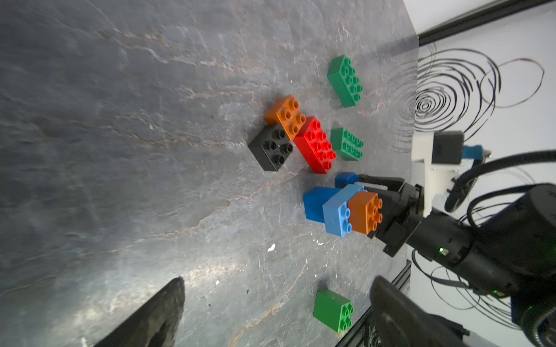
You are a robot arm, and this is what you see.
Input: Along the direction of approach, how far does the blue brick @ column 334, row 207 lie ahead of the tips?
[A] 2 inches
[B] 4 inches
[C] 6 inches
Output: [B]
Input: To aim straight at the black square @ column 271, row 147, how far up or down in the gripper's own frame should the gripper travel?
[A] up 1 inch
[B] down 1 inch
Output: [A]
Input: Should you shift left or right to be lined up with the orange square @ column 365, row 204?
[A] left
[B] right
Output: [B]
Input: Would you need to slide right to line up with the blue brick @ column 334, row 207?
[A] No
[B] Yes
Output: [B]
Input: Would a 6.9 inches advance of the TCP along its approach vector fall short of the black square @ column 271, row 147?
[A] No
[B] Yes
Output: [A]
